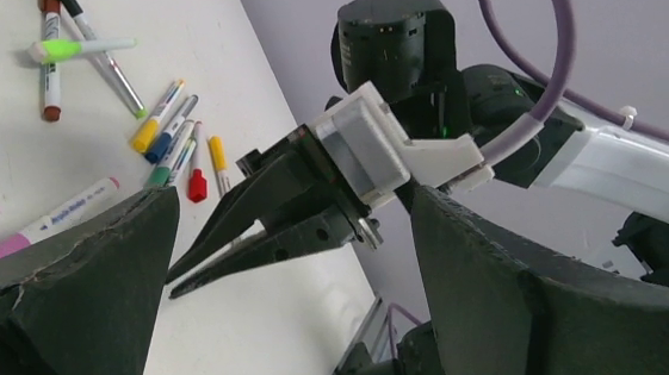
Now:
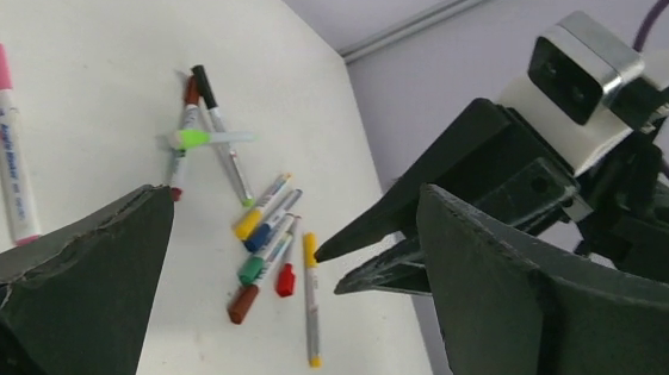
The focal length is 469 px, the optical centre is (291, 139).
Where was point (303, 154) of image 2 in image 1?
[193, 59]
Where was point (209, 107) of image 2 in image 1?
[73, 14]
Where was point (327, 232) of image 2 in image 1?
[231, 135]
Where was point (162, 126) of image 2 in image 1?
[21, 40]
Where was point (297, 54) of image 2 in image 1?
out of view
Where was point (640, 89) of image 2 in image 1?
moved
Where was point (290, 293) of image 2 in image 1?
[203, 197]
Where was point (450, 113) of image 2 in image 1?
[335, 2]
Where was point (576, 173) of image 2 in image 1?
moved
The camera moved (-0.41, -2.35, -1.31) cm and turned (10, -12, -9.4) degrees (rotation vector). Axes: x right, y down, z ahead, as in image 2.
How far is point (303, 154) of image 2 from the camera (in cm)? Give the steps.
In image 1: (193, 59)
Lens distortion: small
With the camera's turn undone = (193, 59) rotated by (-10, 12, 9.4) degrees = (300, 136)
Disparity in y = 136 - 154 = -18 px
Pixels from centre = 136 - 139 = -3 px
Depth = (focal length * move down - pixels from centre * move ahead) / disparity = (469 * (-2.35) - (-3) * (-1.31)) / (-18) = (-1102.15 - 3.93) / (-18) = -1106.08 / (-18) = 61.4 cm
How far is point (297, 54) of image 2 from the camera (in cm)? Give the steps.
In image 1: out of view, so can't triangulate
Depth by eye ≈ 74.1 cm
